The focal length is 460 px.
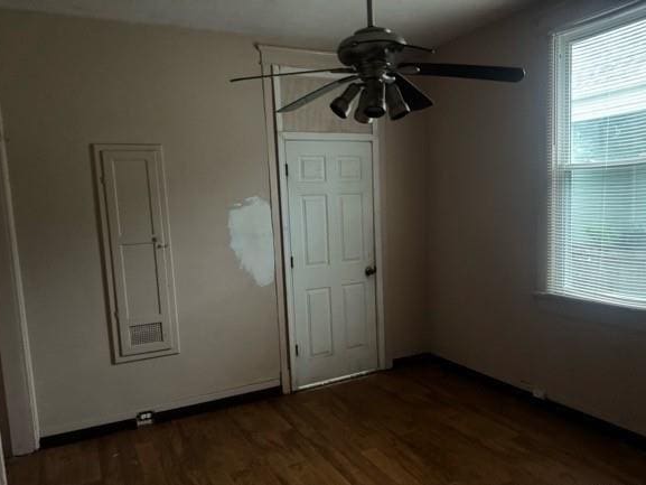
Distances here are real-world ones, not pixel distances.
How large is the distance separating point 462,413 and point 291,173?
221cm

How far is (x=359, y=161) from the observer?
3914mm

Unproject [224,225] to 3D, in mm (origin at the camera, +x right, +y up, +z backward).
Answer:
(-741, 127, -3452)

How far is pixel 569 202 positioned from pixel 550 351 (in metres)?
1.04

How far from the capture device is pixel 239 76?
3401mm

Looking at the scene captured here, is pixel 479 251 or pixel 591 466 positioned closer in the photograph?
pixel 591 466

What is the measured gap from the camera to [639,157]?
2.55 m

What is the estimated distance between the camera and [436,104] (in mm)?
4003

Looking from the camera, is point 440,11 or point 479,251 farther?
point 479,251

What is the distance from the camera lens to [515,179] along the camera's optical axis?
10.8 ft

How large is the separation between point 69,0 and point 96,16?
246 millimetres

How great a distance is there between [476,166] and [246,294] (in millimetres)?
2090

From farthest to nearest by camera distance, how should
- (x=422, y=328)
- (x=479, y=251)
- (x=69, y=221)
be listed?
(x=422, y=328) → (x=479, y=251) → (x=69, y=221)

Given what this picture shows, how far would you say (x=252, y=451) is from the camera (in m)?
2.88

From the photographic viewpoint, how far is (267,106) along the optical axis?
3518 millimetres

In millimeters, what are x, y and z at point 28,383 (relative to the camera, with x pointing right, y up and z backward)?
(-1884, -903, -2961)

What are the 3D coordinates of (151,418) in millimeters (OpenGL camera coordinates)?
(-1229, -1263, -3302)

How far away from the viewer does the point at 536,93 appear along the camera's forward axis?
3079 mm

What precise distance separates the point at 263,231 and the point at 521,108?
6.89ft

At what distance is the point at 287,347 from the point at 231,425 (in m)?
0.74

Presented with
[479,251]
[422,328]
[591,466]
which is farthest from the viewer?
[422,328]

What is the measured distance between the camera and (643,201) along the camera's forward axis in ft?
8.37

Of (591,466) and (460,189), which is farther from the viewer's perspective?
(460,189)
